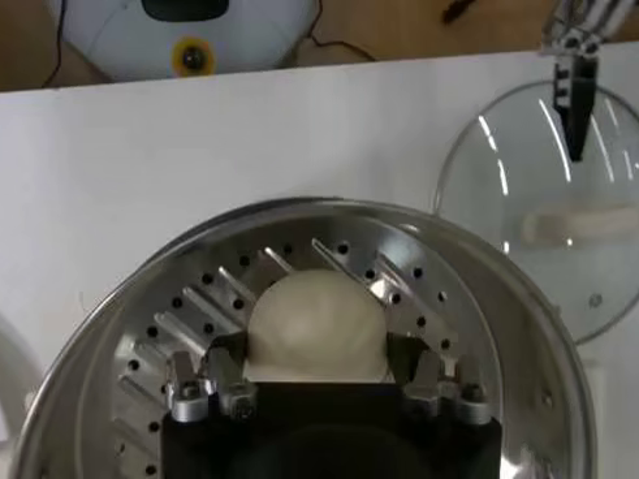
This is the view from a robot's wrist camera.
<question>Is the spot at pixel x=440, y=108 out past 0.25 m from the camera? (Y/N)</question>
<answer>Y</answer>
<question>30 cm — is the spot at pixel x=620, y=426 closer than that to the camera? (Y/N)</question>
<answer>N</answer>
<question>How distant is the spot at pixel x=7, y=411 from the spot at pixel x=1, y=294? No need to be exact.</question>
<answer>10 cm</answer>
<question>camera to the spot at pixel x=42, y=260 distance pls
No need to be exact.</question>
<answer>36 cm</answer>
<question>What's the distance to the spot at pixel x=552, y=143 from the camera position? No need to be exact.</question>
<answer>47 cm</answer>
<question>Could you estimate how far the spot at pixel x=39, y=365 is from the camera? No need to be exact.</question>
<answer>37 cm</answer>
